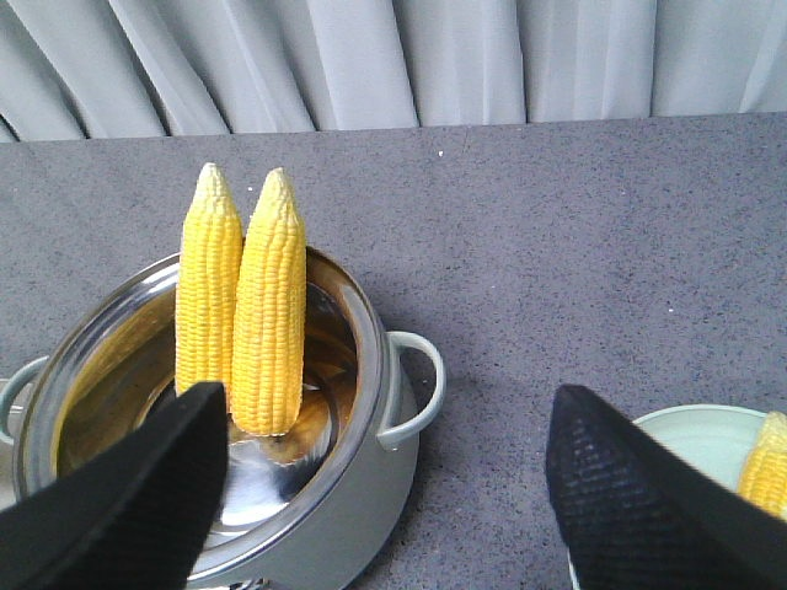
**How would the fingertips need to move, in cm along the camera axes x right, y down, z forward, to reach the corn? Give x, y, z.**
(-7.8, -2.6, 27.7)

